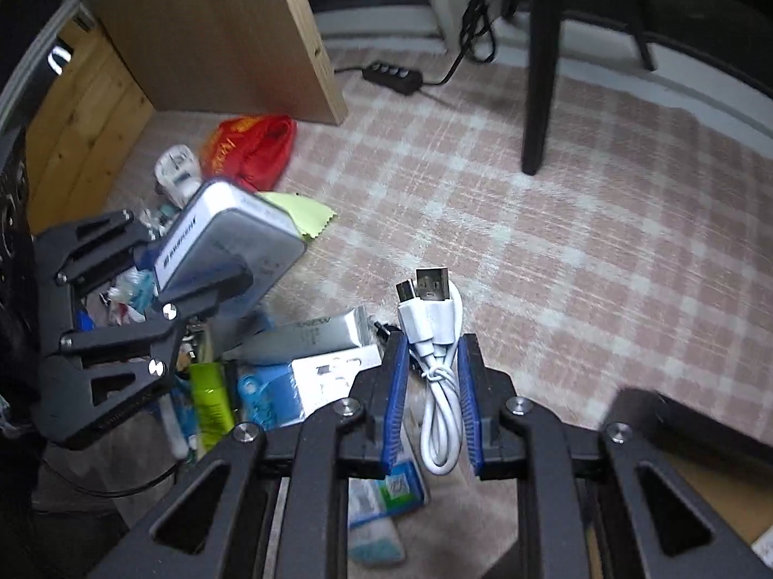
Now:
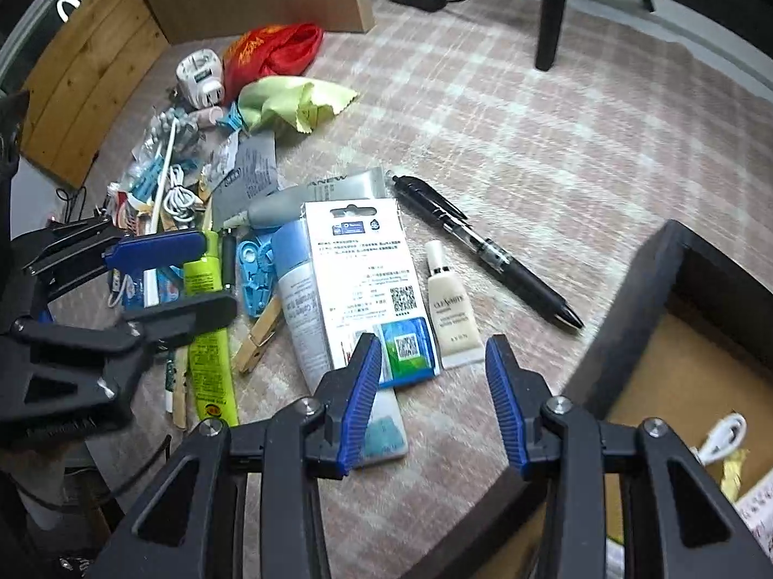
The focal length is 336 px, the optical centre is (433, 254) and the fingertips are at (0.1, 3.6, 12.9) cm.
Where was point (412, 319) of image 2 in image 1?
[401, 462]
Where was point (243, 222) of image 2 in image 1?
[239, 357]
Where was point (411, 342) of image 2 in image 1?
[401, 482]
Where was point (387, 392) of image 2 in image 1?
[384, 520]
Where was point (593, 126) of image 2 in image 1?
[584, 247]
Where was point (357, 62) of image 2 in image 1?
[332, 168]
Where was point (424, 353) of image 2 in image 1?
[413, 489]
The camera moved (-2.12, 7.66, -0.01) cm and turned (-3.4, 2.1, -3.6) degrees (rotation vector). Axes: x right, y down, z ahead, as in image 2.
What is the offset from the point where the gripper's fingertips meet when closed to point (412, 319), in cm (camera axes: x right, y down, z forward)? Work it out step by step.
Same point in image 1: (401, 462)
Lens distortion: too large to triangulate
Depth by eye ≈ 17.4 cm
Right of the camera = (x − centre x) × depth / focal length = (412 − 433) × 17.4 / 336 = -1.1 cm
Down from the camera = (y − centre y) × depth / focal length = (319 − 254) × 17.4 / 336 = 3.4 cm
Offset = (right, down, depth) − fingertips = (-1.1, 3.4, 17.4) − (0.1, 3.6, 12.9) = (-1.2, -0.2, 4.5) cm
If I closed now, would that point be between the fingertips? no
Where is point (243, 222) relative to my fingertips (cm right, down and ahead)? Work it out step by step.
Same point in image 1: (239, 357)
Lens distortion: too large to triangulate
Depth by eye ≈ 20.6 cm
Right of the camera ≈ -13.2 cm
Down from the camera ≈ -2.2 cm
Offset = (right, down, depth) − fingertips = (-13.2, -2.2, 20.6) − (0.1, 3.6, 12.9) = (-13.3, -5.8, 7.7) cm
If I closed now, would that point be between the fingertips? no
